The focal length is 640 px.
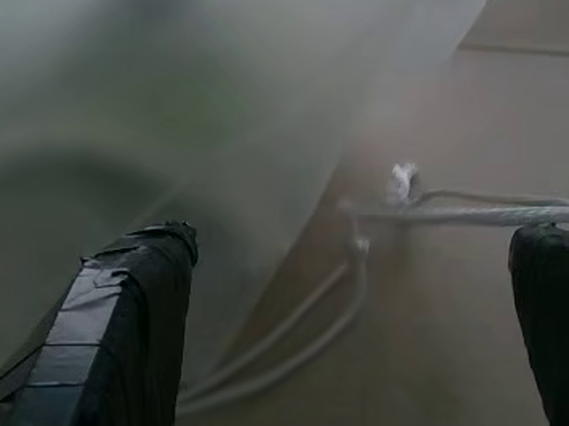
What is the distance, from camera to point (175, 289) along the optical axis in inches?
3.58

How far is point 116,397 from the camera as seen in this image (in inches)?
2.48

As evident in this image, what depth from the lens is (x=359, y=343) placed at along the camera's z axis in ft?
0.557

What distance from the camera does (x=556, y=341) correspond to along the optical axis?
8.6 cm

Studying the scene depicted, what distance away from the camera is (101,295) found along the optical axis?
0.230 feet
